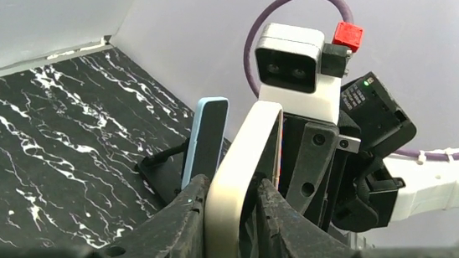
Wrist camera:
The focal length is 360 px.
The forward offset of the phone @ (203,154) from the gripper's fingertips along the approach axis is 25.6 cm.
